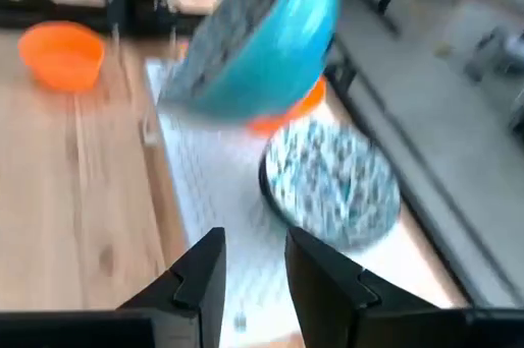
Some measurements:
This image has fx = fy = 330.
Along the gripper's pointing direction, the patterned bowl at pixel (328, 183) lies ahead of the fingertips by 173 millimeters.
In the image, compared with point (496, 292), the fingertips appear higher.
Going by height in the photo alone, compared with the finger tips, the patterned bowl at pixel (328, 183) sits higher.
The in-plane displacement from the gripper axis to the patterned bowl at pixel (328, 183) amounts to 77 millimeters right and 45 millimeters down.
